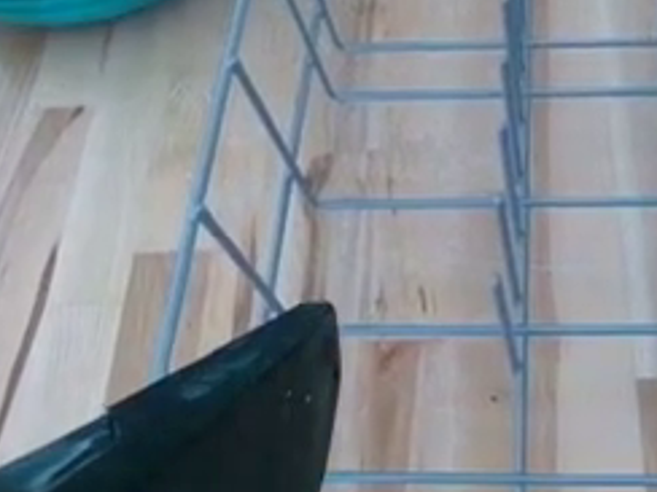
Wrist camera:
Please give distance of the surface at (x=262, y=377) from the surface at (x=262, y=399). 0.002m
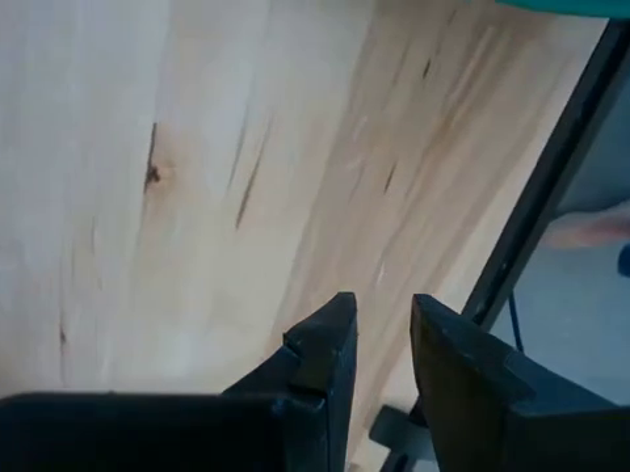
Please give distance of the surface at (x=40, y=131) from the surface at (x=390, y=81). 0.177m
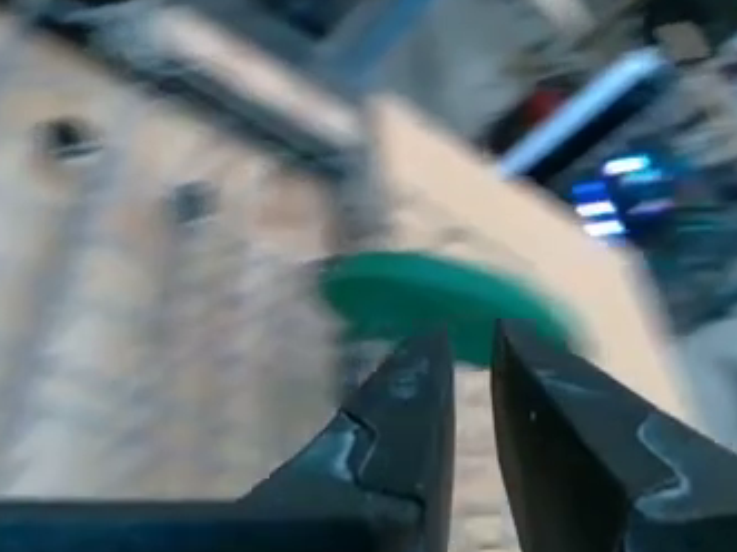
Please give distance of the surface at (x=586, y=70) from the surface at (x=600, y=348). 3.256m
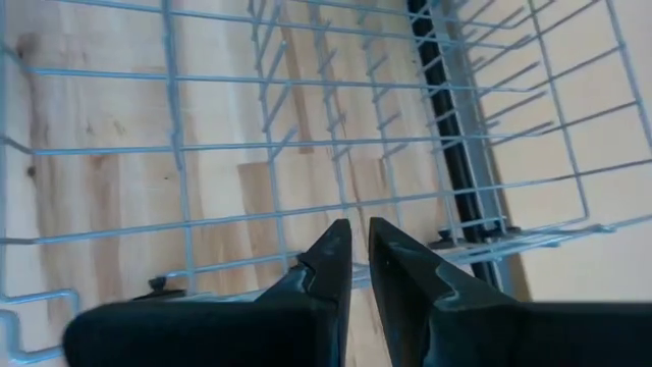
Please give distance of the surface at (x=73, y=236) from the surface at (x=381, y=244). 0.295m
